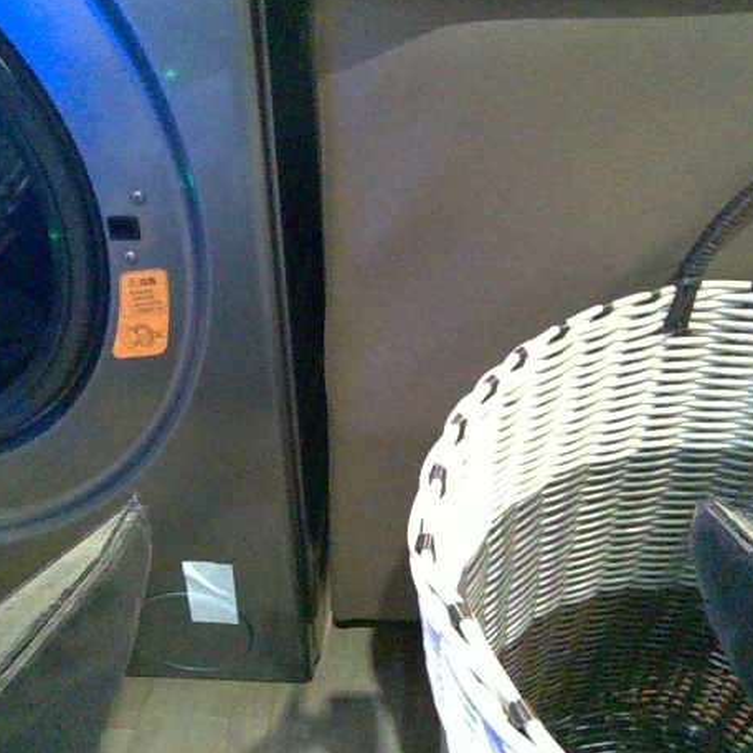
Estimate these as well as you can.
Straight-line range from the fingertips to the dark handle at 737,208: 339 mm.
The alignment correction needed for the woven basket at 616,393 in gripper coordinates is 147 mm to the right and 137 mm down.
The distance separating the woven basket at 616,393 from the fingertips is 323 mm.
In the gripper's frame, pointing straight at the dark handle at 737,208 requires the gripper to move down.
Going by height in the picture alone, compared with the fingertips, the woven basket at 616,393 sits higher.
